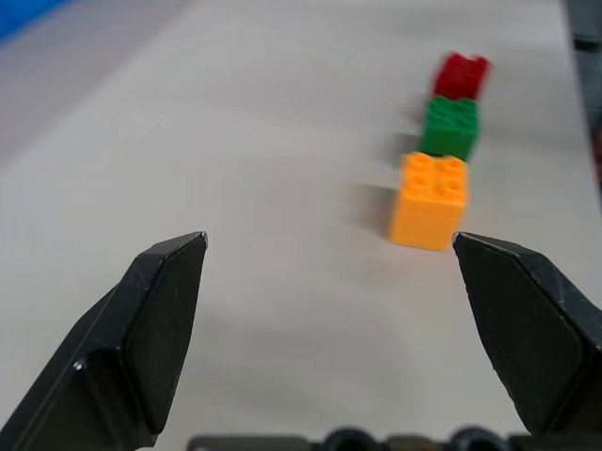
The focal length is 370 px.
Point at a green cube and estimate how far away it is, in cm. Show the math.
Position in the image: (450, 132)
Endpoints: (425, 121), (477, 133)
Apparent span = √((477 - 425)² + (133 - 121)²) = 53 px
Real span ≈ 2.8 cm
Depth = focal length · real span / apparent span = 370 · 2.8 / 53 = 19.5 cm
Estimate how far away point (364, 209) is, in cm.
21.5
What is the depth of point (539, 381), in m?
0.068
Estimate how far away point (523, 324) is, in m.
0.073
